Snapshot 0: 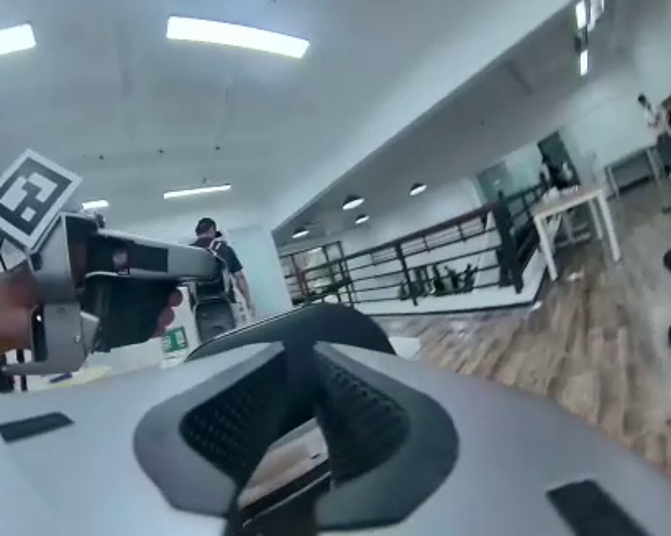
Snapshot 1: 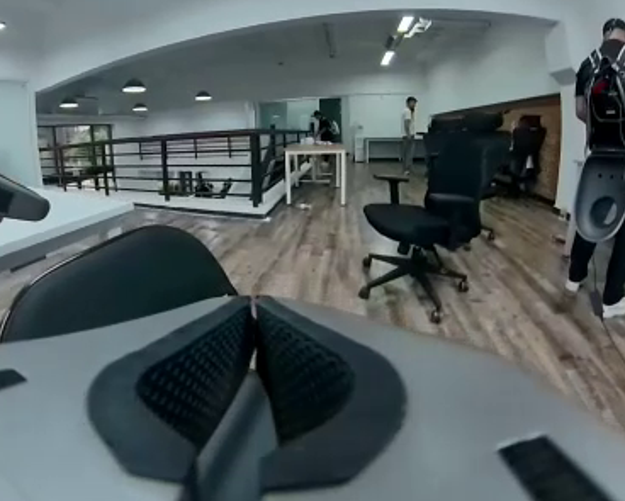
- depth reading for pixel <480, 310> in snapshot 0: 256 cm
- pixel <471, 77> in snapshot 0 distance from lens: 189 cm
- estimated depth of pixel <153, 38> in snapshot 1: 208 cm
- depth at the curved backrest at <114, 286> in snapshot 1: 30 cm
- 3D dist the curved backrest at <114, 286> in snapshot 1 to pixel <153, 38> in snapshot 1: 367 cm
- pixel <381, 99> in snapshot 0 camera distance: 269 cm
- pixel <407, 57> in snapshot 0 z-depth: 221 cm
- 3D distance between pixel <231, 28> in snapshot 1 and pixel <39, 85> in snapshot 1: 453 cm
